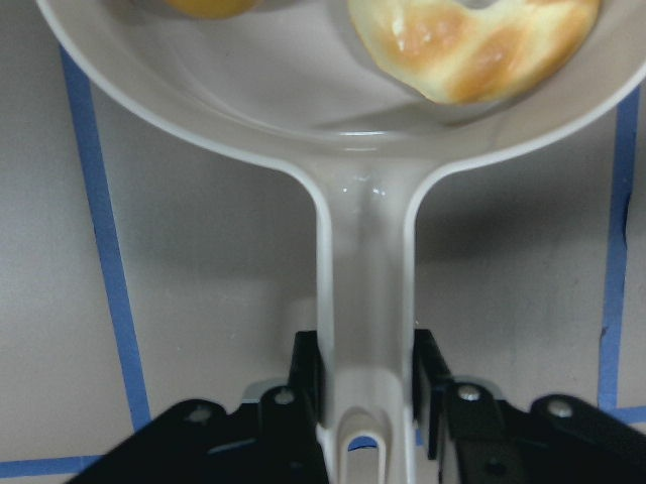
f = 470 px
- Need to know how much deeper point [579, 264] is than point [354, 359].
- 80 millimetres
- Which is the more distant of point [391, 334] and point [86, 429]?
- point [86, 429]
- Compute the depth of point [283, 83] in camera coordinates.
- 195 millimetres
